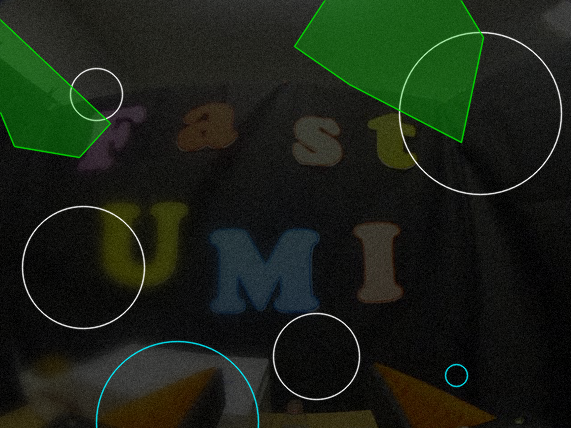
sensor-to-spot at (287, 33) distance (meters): 1.74
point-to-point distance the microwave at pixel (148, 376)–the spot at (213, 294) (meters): 0.39
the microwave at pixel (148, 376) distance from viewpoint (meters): 0.46
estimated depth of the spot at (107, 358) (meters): 0.51
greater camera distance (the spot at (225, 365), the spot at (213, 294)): spot at (213, 294)
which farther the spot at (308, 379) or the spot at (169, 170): spot at (169, 170)
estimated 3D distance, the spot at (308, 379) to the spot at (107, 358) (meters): 0.61
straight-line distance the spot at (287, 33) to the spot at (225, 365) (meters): 2.26
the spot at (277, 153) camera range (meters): 0.96
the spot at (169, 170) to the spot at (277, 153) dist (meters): 0.37
